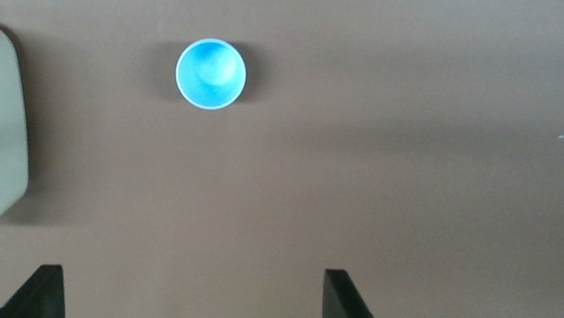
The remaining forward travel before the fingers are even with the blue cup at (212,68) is 40.4 centimetres.
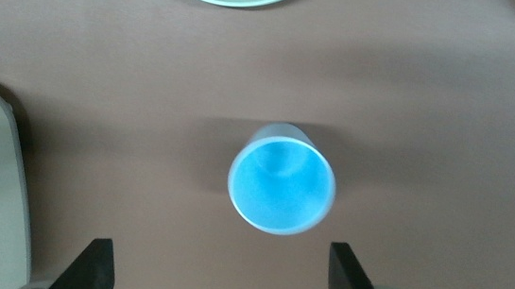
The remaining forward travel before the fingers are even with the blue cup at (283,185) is 18.0 centimetres.
